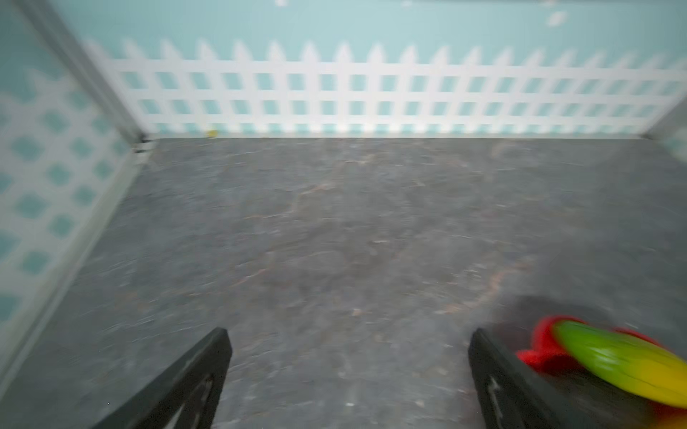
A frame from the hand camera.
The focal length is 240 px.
Q1. Between the spot at 223,54 and the spot at 293,97, how far is it in centimeters? Round it. Leave out the unit.
A1. 13

Q2. What's the spatial distance between the spot at 226,202 and the spot at 81,115 in centimeters? Round it. Leave out the unit.
A2. 30

Q3. Guess how far the spot at 439,32 is from the lens. Report lengths in centimeters. Round it. Leave out the unit.
A3. 41

Q4. Depth reading at the spot at 293,97 in centimeters? Round it. Leave out the unit.
A4. 49

Q5. How far from the camera would you say the spot at 223,54 is in centimeters? Round it. Leave out the unit.
A5. 42

Q6. How far back from the lens is the spot at 463,133 in centimeters? Round it. Leave out the unit.
A6. 57

Q7. Where along the depth axis is the spot at 456,246, counting from the camera in centimeters? Round it. Leave out the unit.
A7. 38

Q8. How far off is the spot at 81,115 from whoever took this picture in centimeters? Round it. Leave out the unit.
A8. 43

